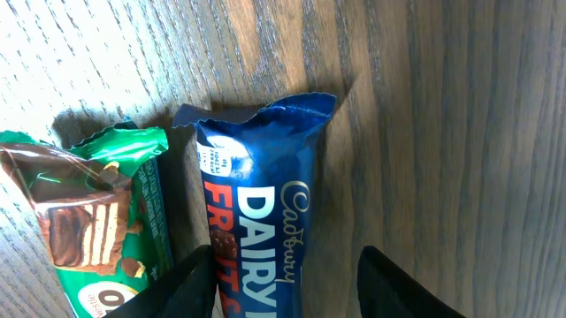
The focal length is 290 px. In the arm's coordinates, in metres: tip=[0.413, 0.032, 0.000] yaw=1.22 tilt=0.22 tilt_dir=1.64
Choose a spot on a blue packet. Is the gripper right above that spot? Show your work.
Blue packet: pixel (256, 146)
Spot straight below the gripper: (282, 261)
Offset right in the image: about -0.008 m
Offset up in the image: about 0.044 m
Image right, in the arm's axes = (cos(yaw), sin(yaw)) = (cos(1.22), sin(1.22)) = (0.344, 0.939)
Image up, in the arm's axes = (-sin(yaw), cos(yaw)) = (-0.939, 0.344)
Move = offset right * image right + offset up * image up = -0.008 * (0.344, 0.939) + 0.044 * (-0.939, 0.344) = (-0.044, 0.008) m
Target = tip + move = (0.413, 0.032) + (-0.044, 0.008) = (0.369, 0.040) m
Length of the move = sqrt((-0.044)^2 + 0.008^2) = 0.045 m
Lined up (within 0.02 m)? 0.045 >= 0.02, so no
